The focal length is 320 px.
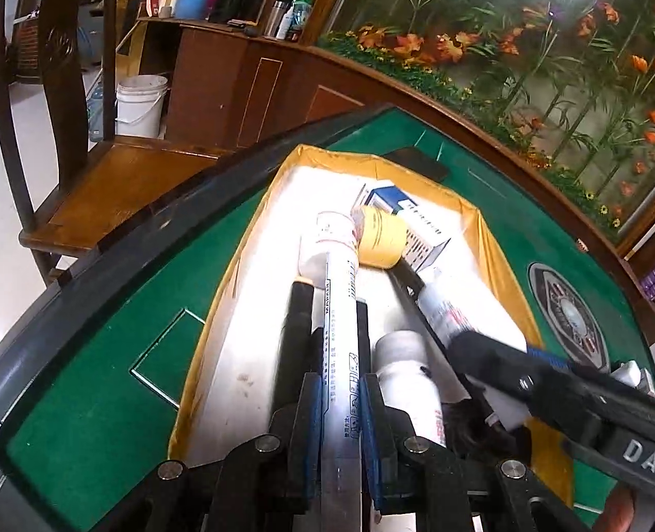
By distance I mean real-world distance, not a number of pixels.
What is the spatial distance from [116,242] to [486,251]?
0.914 ft

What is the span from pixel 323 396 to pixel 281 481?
47 mm

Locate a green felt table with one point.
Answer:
(85, 409)

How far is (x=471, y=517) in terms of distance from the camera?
1.75 inches

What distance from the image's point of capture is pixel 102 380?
11.0cm

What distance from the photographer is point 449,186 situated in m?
0.425

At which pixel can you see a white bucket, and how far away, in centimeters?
[141,103], 133.7 centimeters

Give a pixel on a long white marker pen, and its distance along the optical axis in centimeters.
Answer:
[339,357], 12.2 centimeters

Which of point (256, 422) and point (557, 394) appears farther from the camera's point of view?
point (256, 422)

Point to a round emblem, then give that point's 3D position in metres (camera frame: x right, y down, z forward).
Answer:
(568, 315), at (0.315, 0.056, 0.323)

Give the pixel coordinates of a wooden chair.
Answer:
[85, 176]

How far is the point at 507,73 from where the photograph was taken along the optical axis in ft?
3.252

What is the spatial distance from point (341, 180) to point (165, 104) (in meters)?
1.775

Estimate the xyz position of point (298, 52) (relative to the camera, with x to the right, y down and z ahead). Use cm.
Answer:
(-13.5, -95.7, 117.3)

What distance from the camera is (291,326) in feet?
0.505

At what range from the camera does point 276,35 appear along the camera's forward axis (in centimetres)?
115.2

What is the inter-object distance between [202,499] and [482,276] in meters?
0.256

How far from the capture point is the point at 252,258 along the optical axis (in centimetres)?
18.7

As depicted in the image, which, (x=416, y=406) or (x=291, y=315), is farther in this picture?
(x=291, y=315)

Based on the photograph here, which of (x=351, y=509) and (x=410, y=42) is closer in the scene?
(x=351, y=509)

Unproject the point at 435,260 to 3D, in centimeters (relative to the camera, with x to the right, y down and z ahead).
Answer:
(9.2, -0.6, 26.1)

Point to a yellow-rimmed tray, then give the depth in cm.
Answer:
(490, 258), 24.4 cm

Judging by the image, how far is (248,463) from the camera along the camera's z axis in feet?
0.215
